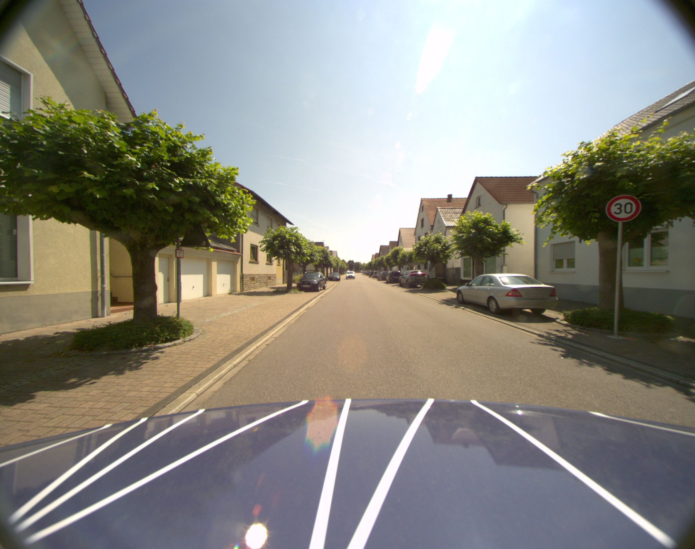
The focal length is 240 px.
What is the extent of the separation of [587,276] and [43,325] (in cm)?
1866

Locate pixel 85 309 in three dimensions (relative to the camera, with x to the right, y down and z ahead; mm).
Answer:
(-7613, 926, 7048)

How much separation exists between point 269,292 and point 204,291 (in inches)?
203

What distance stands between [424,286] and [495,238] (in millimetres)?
8748

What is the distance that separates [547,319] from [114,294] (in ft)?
51.4

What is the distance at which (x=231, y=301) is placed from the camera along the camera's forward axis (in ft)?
42.4

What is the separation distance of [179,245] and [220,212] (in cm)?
151

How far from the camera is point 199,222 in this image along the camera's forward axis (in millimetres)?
4872

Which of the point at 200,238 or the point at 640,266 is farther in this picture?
the point at 640,266

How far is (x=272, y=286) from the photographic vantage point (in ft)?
77.8

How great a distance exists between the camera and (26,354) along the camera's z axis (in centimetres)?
472

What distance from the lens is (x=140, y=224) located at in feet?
14.2

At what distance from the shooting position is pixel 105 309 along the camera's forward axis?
7631 millimetres

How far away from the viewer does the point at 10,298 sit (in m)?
5.53

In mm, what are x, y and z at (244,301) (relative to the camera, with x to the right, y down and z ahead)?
(-5583, 1278, 13104)

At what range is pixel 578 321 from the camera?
6501 millimetres

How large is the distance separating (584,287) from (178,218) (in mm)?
15164

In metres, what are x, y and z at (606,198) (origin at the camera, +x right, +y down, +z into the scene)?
(5.88, -1.79, 5.57)

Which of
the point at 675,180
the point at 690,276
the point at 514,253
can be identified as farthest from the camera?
the point at 514,253

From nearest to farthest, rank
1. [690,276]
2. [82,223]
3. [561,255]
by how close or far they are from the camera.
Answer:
[82,223]
[690,276]
[561,255]

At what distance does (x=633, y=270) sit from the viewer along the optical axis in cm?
902

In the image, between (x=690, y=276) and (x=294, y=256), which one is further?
(x=294, y=256)

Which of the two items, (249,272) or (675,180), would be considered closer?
(675,180)
